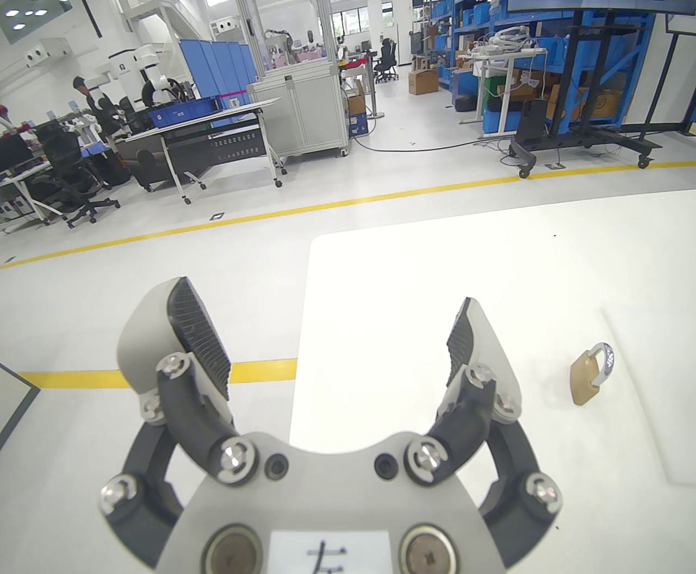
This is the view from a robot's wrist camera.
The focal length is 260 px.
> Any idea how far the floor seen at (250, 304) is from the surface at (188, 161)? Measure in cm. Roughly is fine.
Looks like 215 cm.
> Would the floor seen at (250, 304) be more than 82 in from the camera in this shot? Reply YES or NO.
NO
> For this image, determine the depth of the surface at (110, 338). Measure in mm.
Somewhere near 1495 mm.
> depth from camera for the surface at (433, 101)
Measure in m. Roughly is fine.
4.12 m from the camera.
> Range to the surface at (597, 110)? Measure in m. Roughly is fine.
Around 2.35 m.
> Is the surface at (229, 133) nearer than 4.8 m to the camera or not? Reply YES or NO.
YES
